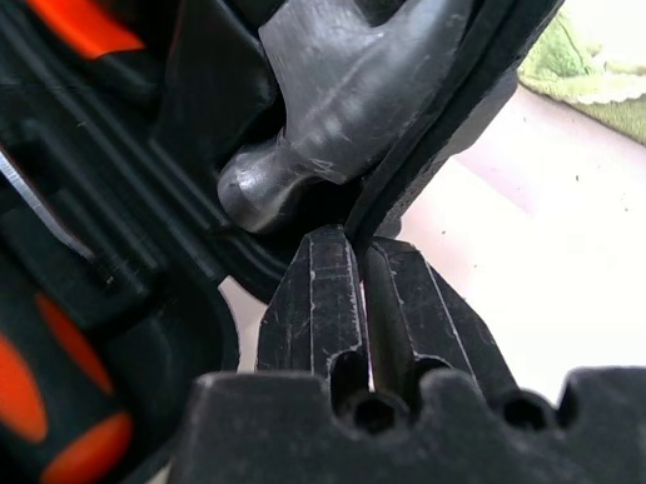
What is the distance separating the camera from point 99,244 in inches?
5.74

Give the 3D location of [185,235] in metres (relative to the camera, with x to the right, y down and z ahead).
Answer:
(-0.043, -0.002, 0.153)

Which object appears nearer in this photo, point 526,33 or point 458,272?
point 526,33

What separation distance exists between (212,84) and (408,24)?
5.8cm

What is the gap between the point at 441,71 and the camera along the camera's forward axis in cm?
8.5

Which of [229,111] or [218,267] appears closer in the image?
[229,111]

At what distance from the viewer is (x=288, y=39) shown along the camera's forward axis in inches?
3.80

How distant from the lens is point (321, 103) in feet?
0.314

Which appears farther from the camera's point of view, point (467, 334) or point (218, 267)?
point (218, 267)

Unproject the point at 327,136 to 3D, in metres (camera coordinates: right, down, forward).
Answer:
(0.001, -0.021, 0.096)

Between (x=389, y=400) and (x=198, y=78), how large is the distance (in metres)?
0.097

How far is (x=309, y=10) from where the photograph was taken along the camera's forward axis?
91 mm

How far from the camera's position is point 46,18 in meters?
0.141

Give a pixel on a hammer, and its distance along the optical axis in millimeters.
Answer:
[338,120], 94 millimeters

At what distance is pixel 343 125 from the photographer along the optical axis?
9.4cm

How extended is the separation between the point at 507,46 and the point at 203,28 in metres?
0.070

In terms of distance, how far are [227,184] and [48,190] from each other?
0.215 ft

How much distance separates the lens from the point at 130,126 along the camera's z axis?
15.6 cm
